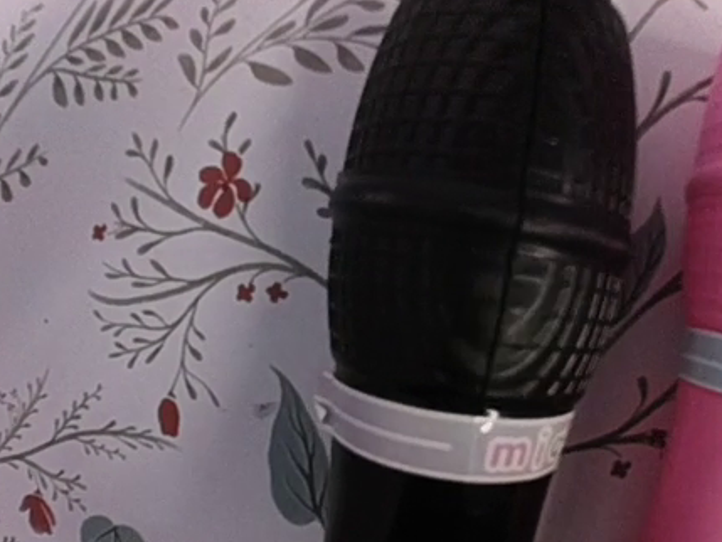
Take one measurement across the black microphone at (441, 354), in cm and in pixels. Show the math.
Physical size ≈ 3.6 cm
Edges: (332, 347), (594, 365)
Size in the image = √((594 - 332)² + (365 - 347)²) = 263 px
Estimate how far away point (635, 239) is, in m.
0.109
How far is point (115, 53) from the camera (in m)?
0.111
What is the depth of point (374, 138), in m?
0.072
